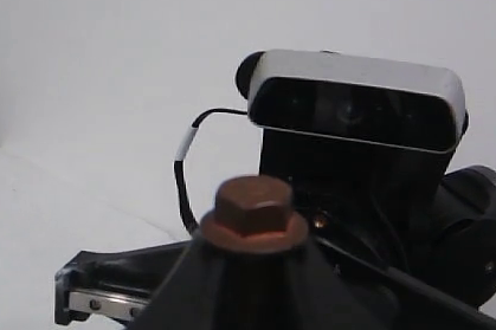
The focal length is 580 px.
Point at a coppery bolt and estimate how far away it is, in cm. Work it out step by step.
Pixel: (252, 205)
Edges: (215, 208), (292, 203)
Apparent span = sqrt((292 - 215)^2 + (208 - 203)^2) = 77 px
Real span ≈ 1.3 cm
Depth = focal length * real span / apparent span = 580 * 1.3 / 77 = 9.8 cm
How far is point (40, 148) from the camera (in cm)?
83.8
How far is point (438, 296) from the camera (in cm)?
18.9
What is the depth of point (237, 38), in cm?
71.5
